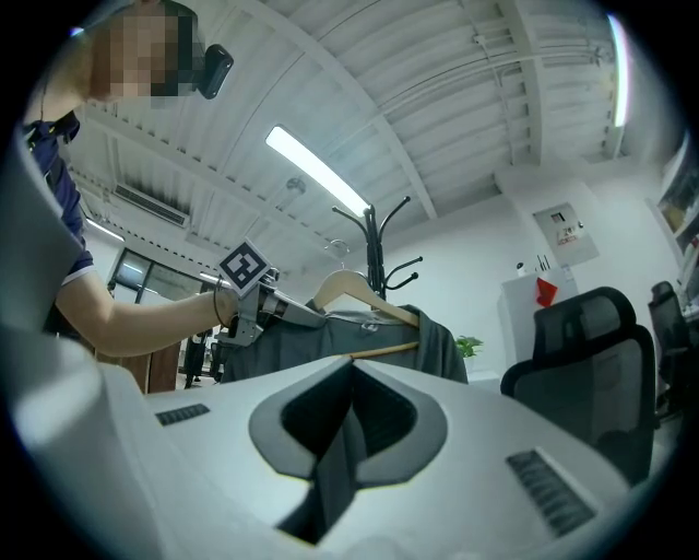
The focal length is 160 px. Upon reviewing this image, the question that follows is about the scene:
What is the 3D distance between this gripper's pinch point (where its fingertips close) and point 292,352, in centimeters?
17.5

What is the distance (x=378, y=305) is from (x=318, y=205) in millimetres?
2097

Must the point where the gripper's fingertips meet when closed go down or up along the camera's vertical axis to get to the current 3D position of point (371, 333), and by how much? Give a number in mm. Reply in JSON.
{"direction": "down", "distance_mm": 46}

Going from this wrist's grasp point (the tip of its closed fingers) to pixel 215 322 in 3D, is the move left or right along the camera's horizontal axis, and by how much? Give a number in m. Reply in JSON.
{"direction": "left", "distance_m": 0.191}

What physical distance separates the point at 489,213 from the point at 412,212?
0.974m

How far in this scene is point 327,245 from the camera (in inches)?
108.69

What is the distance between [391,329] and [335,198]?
2.025 m

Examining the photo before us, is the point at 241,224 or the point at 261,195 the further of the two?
the point at 241,224

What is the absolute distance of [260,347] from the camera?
23.3 centimetres

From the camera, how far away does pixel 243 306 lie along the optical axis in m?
0.200

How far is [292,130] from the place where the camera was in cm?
118.2

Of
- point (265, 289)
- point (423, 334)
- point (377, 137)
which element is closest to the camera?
point (265, 289)

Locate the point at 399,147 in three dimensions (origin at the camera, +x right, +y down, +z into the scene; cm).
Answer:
(41.4, -114.3, 118.9)

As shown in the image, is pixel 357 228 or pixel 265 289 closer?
pixel 265 289

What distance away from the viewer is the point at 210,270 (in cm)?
371.1

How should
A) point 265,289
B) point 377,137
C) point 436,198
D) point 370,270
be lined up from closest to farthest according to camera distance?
point 265,289 → point 370,270 → point 377,137 → point 436,198

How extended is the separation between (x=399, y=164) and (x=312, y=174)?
0.923m

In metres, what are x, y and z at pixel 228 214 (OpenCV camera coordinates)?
(-1.917, -0.983, 2.130)

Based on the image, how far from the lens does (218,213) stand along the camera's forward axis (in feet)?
6.851

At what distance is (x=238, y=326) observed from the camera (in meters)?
0.208

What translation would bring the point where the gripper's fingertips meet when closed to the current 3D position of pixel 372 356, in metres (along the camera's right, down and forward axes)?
(0.044, 0.082, 0.161)

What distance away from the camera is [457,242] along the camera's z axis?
163.6cm

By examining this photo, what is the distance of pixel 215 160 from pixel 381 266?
7.410ft

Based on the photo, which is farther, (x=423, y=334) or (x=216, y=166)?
(x=216, y=166)

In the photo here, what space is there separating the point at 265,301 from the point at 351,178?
1.873m

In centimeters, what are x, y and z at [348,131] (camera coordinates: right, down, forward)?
(-2.6, -133.6, 121.6)

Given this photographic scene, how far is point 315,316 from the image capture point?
0.262 m
